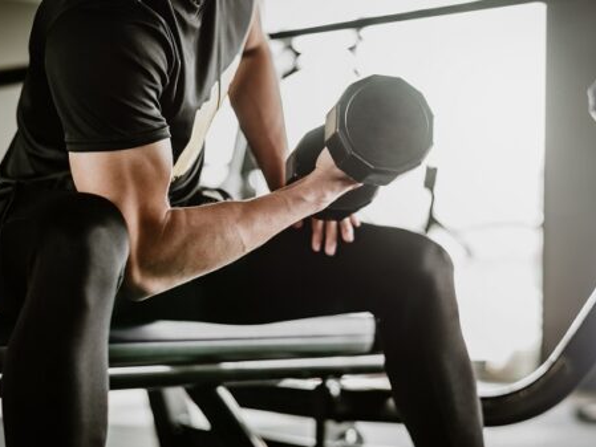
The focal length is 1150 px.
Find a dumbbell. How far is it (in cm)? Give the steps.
Location: (368, 139)
Edge pixels: (315, 215), (421, 93)
Size in pixels = √((421 - 315)² + (215 - 93)²) = 162 px
Actual size ≈ 19.0 cm
Depth = focal length · actual size / size in pixels = 1150 · 19.0 / 162 = 134.9 cm
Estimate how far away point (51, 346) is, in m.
1.151
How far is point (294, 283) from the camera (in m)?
1.483
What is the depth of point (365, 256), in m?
1.485
